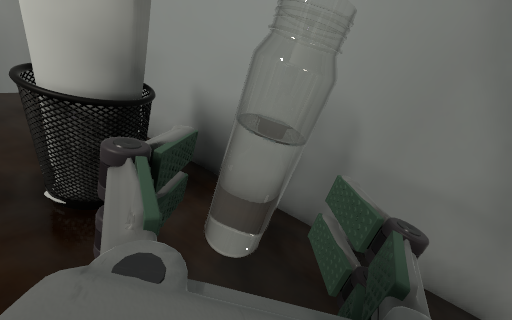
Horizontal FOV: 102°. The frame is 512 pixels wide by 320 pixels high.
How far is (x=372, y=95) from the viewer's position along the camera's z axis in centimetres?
18.5

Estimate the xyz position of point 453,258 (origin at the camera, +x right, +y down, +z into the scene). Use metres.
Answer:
(0.194, 0.097, 0.203)

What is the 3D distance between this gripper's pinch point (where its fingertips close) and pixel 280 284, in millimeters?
96

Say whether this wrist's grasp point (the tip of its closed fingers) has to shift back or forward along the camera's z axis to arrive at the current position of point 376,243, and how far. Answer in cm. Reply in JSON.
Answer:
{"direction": "back", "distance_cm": 3.7}

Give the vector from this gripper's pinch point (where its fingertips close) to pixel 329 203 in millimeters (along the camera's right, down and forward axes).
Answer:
(46, 7, 4)

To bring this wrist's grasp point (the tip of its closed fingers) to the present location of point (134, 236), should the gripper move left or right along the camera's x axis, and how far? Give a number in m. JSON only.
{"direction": "left", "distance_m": 0.029}

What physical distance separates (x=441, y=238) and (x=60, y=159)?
33.3cm

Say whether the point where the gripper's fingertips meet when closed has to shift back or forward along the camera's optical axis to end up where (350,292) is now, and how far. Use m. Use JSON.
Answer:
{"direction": "back", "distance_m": 0.031}

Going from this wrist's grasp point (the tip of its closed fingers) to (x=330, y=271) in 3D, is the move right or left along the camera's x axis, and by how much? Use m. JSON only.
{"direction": "right", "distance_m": 0.038}

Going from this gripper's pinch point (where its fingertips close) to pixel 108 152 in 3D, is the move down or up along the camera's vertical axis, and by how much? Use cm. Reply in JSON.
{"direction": "up", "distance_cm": 2.4}

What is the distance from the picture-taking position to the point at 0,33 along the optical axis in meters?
0.37

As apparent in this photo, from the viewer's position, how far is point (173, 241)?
0.17 metres

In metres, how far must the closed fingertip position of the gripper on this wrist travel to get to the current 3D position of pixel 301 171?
0.12

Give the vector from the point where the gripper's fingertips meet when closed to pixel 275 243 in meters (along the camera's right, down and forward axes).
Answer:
(0.019, 0.063, 0.081)

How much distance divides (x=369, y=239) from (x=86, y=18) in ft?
0.62

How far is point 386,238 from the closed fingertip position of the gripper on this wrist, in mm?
69

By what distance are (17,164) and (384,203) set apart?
0.36 metres

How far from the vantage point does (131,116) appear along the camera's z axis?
0.505 feet

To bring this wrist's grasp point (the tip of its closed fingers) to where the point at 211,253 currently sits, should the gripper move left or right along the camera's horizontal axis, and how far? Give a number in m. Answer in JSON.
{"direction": "left", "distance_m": 0.039}

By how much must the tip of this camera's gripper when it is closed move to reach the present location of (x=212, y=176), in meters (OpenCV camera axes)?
(-0.058, 0.001, 0.144)
